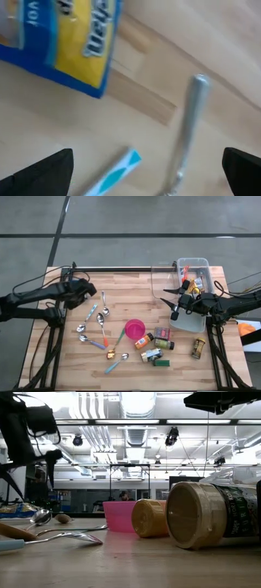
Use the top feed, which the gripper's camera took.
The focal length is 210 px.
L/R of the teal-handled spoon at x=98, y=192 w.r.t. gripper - Left
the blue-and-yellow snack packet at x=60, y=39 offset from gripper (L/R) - 5.0 cm to the left
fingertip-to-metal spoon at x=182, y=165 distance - 12.5 cm
